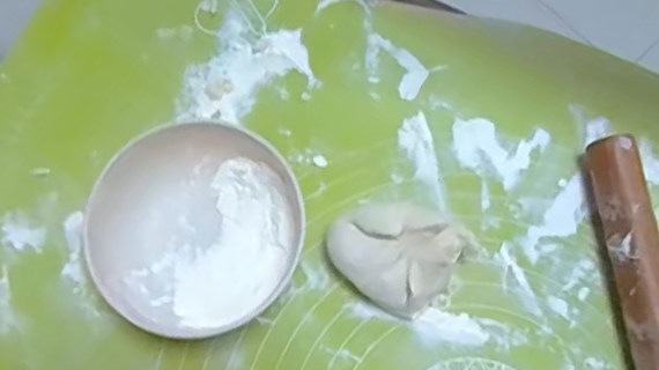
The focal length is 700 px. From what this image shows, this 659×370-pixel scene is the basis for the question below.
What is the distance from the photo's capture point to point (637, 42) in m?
0.923

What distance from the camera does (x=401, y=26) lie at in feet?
1.402

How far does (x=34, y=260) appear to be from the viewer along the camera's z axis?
1.321 ft

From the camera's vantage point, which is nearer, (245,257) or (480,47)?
(245,257)

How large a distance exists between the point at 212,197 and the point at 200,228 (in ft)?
0.063

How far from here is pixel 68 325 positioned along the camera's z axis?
0.390 metres

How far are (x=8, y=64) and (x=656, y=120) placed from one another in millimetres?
395

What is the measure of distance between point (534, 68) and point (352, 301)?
7.17 inches

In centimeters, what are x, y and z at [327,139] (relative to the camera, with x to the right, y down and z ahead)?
(-0.1, -2.8, 42.2)

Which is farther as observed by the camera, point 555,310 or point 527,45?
point 527,45

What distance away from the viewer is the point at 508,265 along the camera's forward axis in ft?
1.307

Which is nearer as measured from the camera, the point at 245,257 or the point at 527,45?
the point at 245,257

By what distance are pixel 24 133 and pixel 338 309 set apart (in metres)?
0.217

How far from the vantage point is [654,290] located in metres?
0.370

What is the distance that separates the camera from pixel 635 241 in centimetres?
37.4

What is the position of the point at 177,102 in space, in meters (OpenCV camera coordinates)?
(-0.093, -0.051, 0.427)

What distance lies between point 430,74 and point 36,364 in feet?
0.923

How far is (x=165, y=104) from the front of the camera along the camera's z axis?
0.426 m

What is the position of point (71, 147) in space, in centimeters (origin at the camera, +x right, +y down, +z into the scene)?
(-15.5, -2.3, 42.0)

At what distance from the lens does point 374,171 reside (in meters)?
0.417

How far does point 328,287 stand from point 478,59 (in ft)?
0.548
